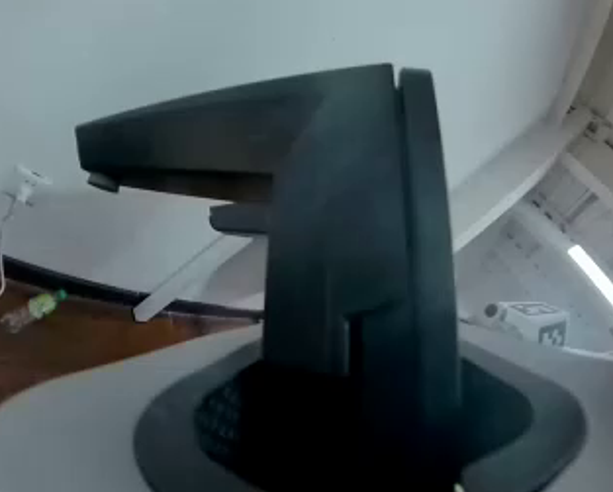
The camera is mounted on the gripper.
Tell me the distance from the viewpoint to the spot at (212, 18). The z-distance from the camera to the spot at (212, 18) is 43.2 cm.
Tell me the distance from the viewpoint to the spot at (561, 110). The z-distance from the camera to the spot at (561, 110) is 138.7 cm.
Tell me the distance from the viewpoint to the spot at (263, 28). The z-distance from the camera to the spot at (263, 28) is 48.7 cm.
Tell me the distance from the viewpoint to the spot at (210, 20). The z-distance from the camera to the spot at (210, 20) is 43.4 cm.
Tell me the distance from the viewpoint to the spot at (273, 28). The z-distance from the camera to the spot at (273, 28) is 49.4 cm.
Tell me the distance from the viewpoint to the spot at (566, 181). The z-distance from the camera to the spot at (566, 181) is 223.1 cm.
